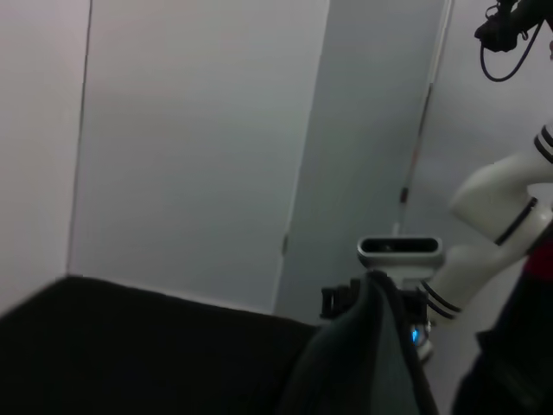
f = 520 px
The distance separating the spot at <90, 379> and the tablecloth at <129, 346> is roughly 0.10 m.
The segment joining the spot at <283, 46> and the spot at <194, 237> has a length of 0.38 m.
The camera's distance to the spot at <232, 304> comes out to 1.01 m.
The spot at <155, 219> sits 0.97 m from the camera.
Looking through the camera, the spot at <190, 258> is about 0.99 m away.
